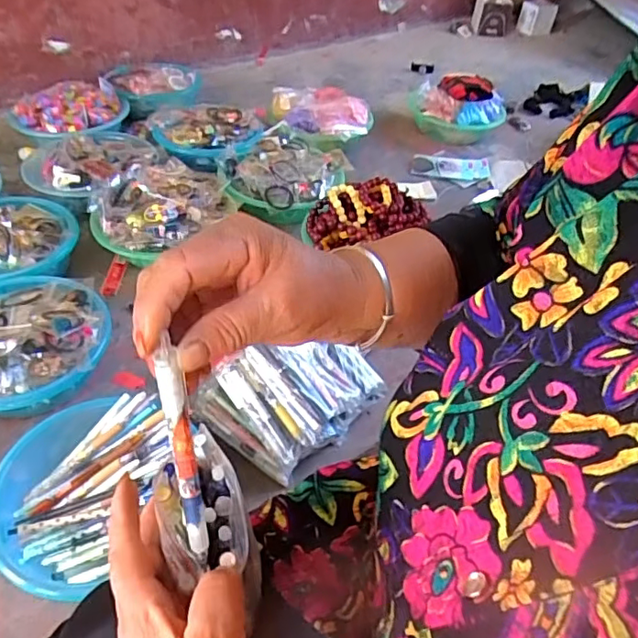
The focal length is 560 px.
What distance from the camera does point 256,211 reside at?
1.03 meters

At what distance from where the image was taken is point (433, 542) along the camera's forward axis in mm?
261

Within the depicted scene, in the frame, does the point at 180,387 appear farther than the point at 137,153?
No

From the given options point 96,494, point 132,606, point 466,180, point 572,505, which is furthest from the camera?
point 466,180

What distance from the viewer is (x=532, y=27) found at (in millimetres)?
2158

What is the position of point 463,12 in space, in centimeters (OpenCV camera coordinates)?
(56.4, -119.8, 217.8)

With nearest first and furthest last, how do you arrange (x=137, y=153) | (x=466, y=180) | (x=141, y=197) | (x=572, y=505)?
(x=572, y=505) → (x=141, y=197) → (x=137, y=153) → (x=466, y=180)

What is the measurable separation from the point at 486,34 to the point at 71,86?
4.976 ft

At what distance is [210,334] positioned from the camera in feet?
0.82

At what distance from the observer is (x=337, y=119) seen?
123.8 centimetres

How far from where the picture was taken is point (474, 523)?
24.2 cm

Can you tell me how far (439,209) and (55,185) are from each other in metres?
0.76

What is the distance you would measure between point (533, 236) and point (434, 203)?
3.141 ft

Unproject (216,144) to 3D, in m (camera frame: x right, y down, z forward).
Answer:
(-0.209, -0.357, 1.141)

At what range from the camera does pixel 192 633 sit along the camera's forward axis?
244 millimetres

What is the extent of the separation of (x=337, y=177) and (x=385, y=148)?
273mm

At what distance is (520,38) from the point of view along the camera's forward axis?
2111mm

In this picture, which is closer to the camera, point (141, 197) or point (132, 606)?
point (132, 606)

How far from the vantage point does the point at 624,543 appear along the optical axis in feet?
0.58

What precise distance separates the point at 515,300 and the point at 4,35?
1.48m

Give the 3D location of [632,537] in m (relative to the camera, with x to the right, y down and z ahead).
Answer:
(0.099, 0.069, 0.176)

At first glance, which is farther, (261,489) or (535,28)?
(535,28)

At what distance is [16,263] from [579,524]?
2.823 ft
